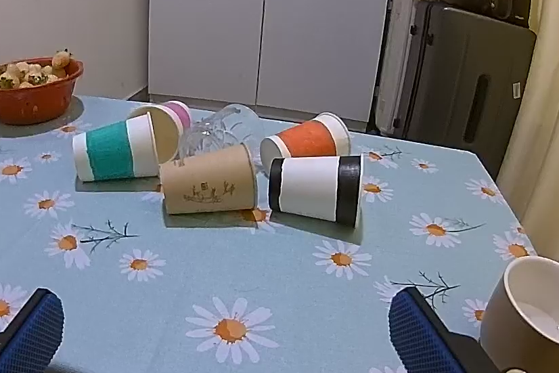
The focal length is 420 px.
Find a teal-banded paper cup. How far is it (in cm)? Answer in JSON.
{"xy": [120, 150], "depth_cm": 43.7}
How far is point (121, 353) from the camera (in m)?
0.265
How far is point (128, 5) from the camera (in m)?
1.581
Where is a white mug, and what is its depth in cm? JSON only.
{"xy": [538, 337], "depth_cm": 19.6}
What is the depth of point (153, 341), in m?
0.278
